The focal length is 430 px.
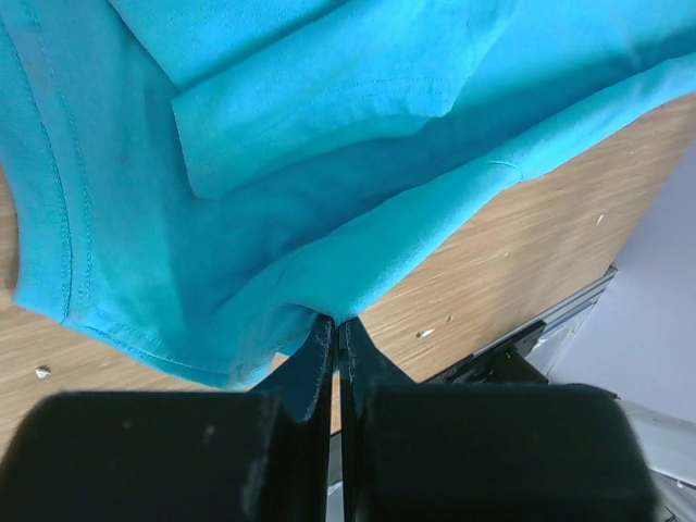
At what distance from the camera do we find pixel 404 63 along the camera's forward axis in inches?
7.14

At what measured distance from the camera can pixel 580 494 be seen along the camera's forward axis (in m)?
0.029

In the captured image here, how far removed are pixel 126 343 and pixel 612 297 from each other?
771 mm

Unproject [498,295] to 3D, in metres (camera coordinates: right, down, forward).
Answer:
(0.159, 0.034, 0.452)

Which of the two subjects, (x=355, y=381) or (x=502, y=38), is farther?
(x=502, y=38)

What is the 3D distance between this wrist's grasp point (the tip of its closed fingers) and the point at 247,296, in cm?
6.6

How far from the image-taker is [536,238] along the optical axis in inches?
16.70

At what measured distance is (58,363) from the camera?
184 mm

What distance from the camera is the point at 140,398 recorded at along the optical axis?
3.3cm

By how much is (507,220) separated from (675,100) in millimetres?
248

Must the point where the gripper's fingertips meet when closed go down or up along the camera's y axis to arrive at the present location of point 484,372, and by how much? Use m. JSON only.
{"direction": "down", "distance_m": 0.121}

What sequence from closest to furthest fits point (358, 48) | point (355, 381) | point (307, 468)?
point (307, 468) → point (355, 381) → point (358, 48)

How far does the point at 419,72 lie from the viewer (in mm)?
187

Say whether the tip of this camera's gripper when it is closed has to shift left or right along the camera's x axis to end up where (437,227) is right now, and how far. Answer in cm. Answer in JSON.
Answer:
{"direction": "right", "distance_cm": 4.4}

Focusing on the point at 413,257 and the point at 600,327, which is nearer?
the point at 413,257

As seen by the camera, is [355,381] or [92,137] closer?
[355,381]

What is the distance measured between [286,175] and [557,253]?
1.309ft

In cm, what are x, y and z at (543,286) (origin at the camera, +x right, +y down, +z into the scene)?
(24.0, 2.9, 52.7)

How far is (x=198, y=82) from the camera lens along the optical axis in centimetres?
14.4

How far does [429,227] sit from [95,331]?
0.147 m

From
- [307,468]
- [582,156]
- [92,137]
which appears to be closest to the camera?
[307,468]

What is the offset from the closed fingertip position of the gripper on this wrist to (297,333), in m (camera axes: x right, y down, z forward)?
(-0.016, 0.008, 0.013)

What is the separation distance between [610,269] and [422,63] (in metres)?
0.661

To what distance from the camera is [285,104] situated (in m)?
0.160

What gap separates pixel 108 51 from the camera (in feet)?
0.406

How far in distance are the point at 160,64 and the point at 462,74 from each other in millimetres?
133

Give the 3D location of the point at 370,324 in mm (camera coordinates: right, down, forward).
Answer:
(16, 47, 326)
